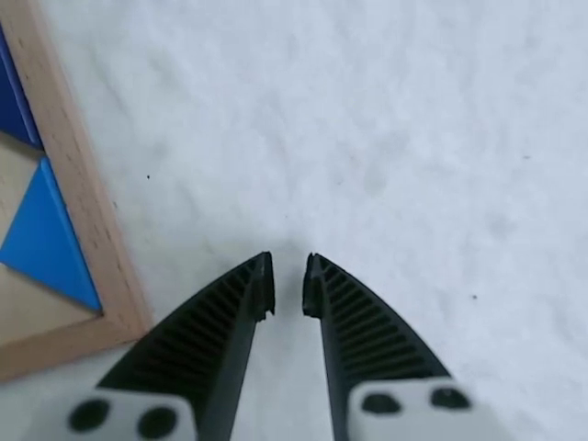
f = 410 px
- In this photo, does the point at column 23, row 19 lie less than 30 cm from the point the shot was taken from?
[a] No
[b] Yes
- b
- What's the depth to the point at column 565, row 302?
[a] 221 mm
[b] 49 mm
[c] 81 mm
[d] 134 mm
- d
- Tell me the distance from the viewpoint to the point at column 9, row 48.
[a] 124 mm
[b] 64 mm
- a
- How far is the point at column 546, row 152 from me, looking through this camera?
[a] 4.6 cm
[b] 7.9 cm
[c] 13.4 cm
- c
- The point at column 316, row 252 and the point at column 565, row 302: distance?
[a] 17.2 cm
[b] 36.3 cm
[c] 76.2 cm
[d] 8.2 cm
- d
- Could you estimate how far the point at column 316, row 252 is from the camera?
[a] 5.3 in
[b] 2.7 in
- a
